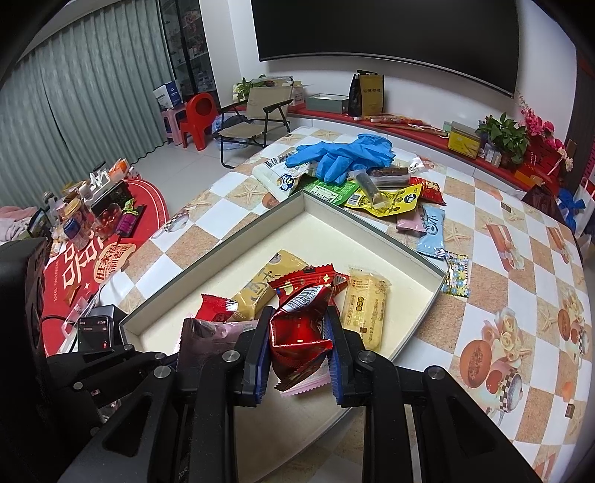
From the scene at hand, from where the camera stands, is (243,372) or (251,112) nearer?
(243,372)

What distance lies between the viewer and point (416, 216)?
26.9 centimetres

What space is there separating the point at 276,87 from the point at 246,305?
158.9cm

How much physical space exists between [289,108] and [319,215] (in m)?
1.515

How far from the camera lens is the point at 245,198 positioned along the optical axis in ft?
1.141

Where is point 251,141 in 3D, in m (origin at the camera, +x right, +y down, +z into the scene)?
(-0.348, -0.808, 1.473)

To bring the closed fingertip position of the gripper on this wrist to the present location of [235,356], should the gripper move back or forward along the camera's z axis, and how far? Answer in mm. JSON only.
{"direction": "back", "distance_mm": 52}

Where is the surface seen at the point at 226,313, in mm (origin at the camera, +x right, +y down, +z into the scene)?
(-64, 51, 187)

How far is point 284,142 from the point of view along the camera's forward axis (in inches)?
18.12

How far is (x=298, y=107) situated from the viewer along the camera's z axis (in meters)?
1.428

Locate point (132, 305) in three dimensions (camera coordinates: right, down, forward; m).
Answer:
(-0.224, 0.068, 0.241)

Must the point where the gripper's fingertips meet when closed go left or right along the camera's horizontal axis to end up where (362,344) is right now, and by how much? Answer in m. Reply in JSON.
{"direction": "right", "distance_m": 0.024}

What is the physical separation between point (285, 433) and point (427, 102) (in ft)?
5.328

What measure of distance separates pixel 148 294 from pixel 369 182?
0.343 meters

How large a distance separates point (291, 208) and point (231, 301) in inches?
5.99

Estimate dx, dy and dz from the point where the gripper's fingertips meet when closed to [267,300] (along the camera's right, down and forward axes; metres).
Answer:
(-0.034, 0.009, 0.092)

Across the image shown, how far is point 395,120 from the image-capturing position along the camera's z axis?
1.129 meters

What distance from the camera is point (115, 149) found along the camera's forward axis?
1.800 metres

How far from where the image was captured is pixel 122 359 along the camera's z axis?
0.102 metres

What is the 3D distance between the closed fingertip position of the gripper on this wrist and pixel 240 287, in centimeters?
13.3

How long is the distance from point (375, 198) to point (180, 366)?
28.8 cm

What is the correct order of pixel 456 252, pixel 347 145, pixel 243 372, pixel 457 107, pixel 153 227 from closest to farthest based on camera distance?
1. pixel 243 372
2. pixel 456 252
3. pixel 347 145
4. pixel 153 227
5. pixel 457 107

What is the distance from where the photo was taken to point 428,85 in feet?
3.103

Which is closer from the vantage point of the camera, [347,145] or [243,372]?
[243,372]

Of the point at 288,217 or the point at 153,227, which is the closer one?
the point at 288,217

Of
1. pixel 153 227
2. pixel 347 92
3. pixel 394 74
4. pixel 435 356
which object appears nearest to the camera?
pixel 435 356

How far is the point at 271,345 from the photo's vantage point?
0.090m
